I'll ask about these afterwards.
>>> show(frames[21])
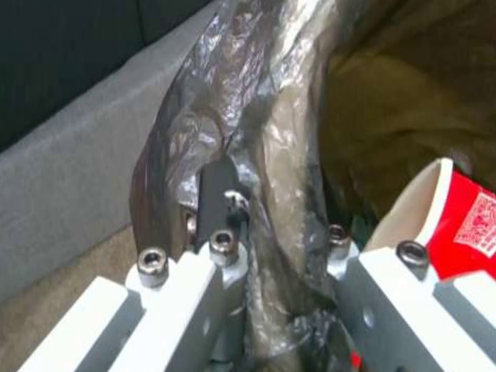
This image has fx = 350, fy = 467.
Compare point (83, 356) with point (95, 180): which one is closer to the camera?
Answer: point (83, 356)
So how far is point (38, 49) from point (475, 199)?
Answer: 14.1 in
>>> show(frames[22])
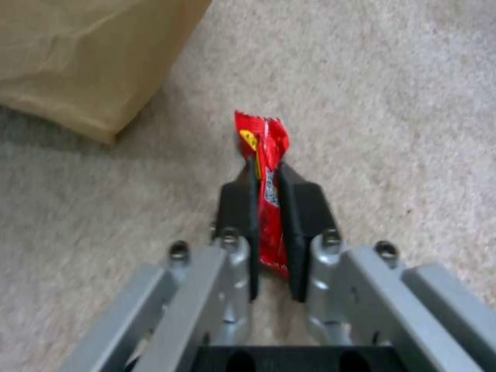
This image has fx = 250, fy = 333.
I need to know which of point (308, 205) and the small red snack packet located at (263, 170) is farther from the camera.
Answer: the small red snack packet located at (263, 170)
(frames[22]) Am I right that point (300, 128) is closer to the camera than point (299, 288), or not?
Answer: no
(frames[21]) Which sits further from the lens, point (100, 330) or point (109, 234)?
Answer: point (109, 234)
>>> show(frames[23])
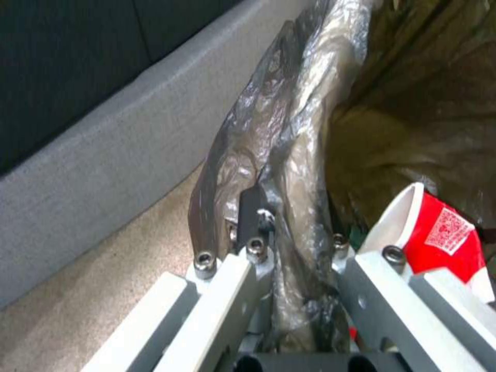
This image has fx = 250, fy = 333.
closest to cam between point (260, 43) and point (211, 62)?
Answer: point (211, 62)
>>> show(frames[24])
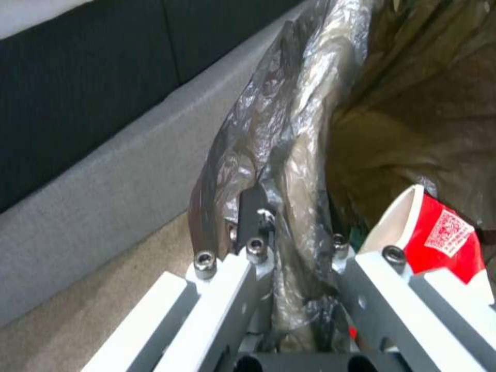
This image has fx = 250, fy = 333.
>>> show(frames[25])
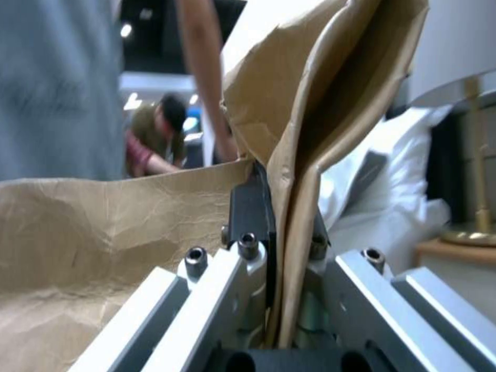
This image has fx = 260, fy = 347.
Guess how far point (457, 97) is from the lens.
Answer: 30.9 in
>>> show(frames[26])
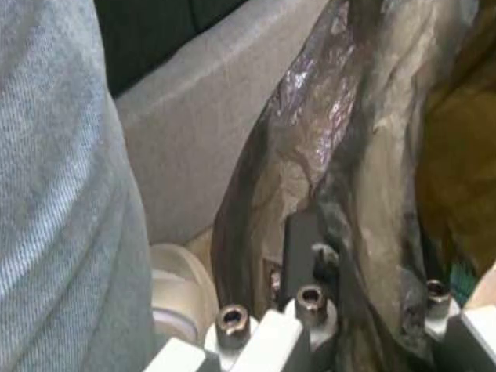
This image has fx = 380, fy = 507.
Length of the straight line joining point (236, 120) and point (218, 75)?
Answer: 2.2 in
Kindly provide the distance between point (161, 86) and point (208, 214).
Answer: 6.2 in
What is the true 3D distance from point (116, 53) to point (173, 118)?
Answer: 2.9 in
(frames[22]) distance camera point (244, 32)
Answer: 7.3 in
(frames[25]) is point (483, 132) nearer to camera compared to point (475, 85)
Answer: no
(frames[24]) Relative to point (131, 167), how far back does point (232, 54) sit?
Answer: 3.0 in
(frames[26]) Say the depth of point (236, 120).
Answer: 18.7 in
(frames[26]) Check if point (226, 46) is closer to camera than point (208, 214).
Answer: yes
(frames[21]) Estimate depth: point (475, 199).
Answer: 8.1 in
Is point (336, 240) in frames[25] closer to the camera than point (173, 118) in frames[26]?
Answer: no
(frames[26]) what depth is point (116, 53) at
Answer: 14.8 in
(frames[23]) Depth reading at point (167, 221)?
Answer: 19.6 in
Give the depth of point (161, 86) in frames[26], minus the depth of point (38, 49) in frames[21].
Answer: 4.0 in
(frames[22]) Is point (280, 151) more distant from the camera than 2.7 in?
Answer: yes
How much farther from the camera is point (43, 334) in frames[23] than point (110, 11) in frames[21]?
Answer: 2.5 in
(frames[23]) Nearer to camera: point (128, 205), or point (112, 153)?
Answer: point (112, 153)
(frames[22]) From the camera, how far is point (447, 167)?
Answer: 7.4 in
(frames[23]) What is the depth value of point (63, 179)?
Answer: 14.5 in
